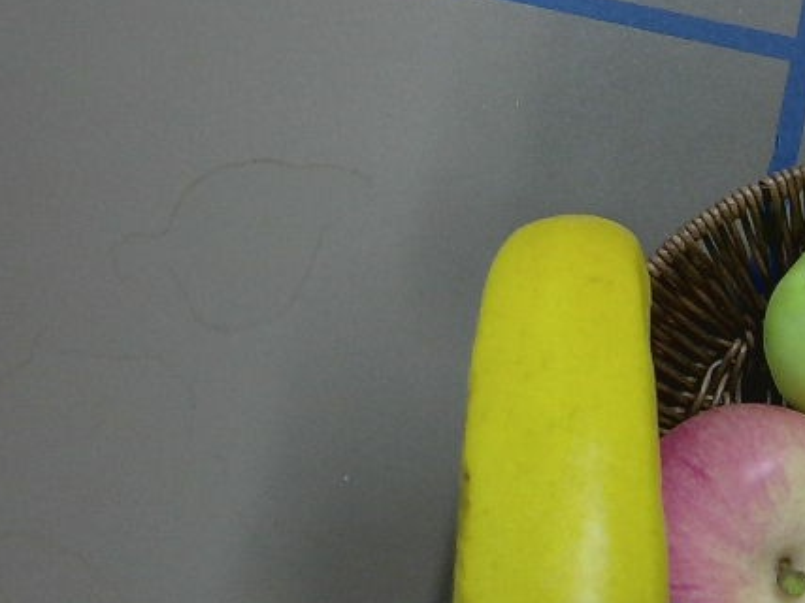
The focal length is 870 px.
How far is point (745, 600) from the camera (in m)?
0.24
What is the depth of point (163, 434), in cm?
33.6
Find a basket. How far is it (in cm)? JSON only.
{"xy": [715, 272], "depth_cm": 31.1}
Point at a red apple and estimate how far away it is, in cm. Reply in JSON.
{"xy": [787, 524], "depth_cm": 24.2}
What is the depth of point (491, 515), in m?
0.15
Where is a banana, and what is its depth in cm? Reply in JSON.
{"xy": [560, 517], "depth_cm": 14.4}
